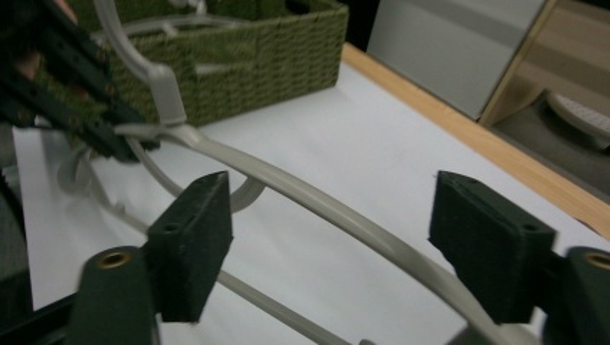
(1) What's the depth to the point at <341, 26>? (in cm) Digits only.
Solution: 44.7
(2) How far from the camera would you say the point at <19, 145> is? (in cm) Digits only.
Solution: 36.3
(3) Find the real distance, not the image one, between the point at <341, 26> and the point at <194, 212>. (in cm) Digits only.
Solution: 44.0
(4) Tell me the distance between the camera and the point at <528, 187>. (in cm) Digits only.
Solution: 40.7
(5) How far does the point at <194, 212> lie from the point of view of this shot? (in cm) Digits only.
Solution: 7.4
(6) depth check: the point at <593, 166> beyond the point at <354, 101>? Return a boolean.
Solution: true
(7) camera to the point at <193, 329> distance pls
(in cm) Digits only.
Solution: 24.0
